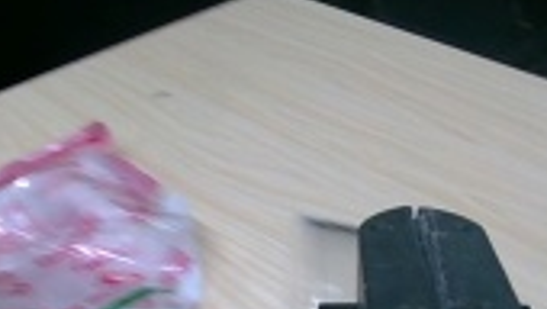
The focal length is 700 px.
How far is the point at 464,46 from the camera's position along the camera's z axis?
68.56 inches

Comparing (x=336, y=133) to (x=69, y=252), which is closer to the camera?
(x=69, y=252)

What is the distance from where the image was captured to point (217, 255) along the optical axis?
1.356ft

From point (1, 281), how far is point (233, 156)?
18.9cm

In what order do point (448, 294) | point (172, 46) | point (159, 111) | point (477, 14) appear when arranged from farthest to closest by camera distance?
point (477, 14) → point (172, 46) → point (159, 111) → point (448, 294)

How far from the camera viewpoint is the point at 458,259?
0.10 metres

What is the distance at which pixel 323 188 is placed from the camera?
1.507ft

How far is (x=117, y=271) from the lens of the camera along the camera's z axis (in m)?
0.36

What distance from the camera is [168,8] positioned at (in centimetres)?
149.5

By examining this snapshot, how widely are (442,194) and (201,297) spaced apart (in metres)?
0.17

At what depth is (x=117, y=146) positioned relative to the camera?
1.723 ft

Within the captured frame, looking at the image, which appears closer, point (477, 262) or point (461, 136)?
point (477, 262)

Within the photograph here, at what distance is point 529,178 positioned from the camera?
44.7 cm

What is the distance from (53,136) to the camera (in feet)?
1.79

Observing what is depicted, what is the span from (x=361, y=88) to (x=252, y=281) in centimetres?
23.1

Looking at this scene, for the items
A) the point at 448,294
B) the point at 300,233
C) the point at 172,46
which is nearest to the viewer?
the point at 448,294

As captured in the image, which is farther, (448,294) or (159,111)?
(159,111)

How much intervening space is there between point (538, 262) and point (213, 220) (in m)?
0.20

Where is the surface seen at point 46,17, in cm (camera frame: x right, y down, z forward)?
(-38.5, -23.2, 128.4)

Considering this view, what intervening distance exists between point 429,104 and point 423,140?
5.0 centimetres

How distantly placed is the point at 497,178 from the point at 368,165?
0.09 metres

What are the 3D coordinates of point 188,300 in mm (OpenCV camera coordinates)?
(-43, 76, 362)

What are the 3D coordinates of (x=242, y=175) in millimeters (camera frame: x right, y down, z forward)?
(-19, 15, 480)
